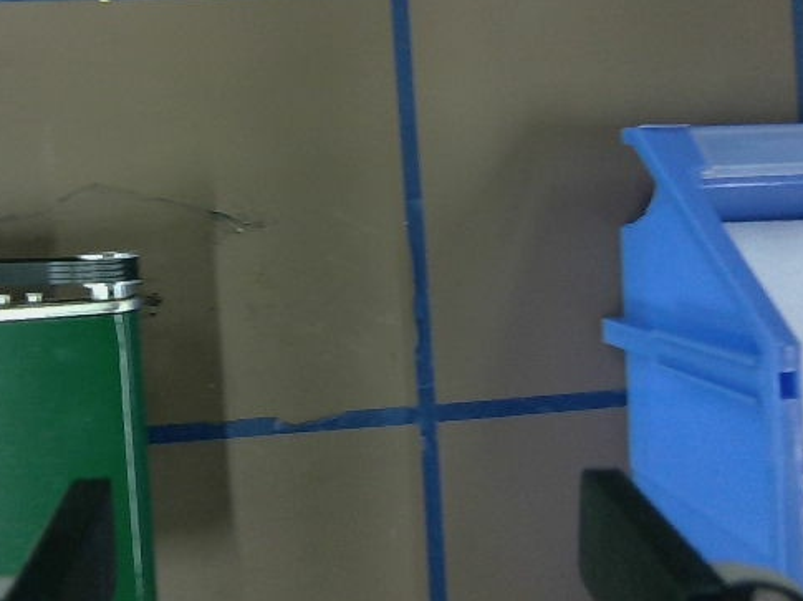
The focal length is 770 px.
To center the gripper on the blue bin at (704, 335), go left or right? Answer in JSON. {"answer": "right"}
